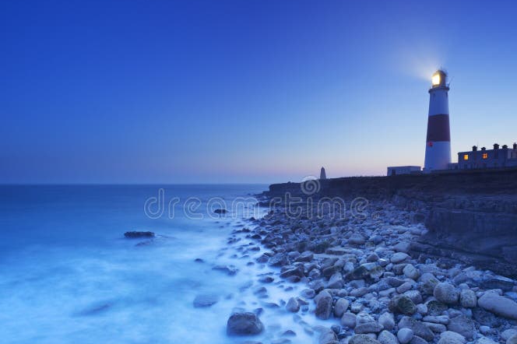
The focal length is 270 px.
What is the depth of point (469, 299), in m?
3.50
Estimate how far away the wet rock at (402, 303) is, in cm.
362.1
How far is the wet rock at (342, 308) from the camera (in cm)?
415.6
